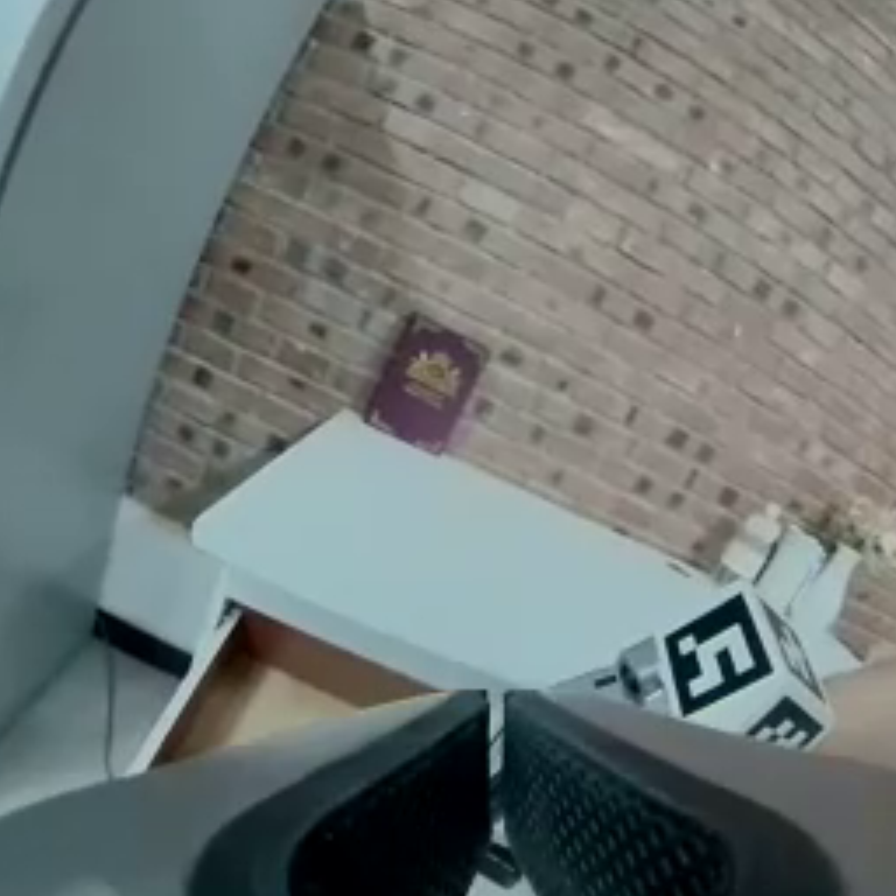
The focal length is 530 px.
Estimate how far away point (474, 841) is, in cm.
9.0
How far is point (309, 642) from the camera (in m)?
0.558
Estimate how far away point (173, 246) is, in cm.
73.4
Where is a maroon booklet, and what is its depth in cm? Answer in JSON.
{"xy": [421, 390], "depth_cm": 93.3}
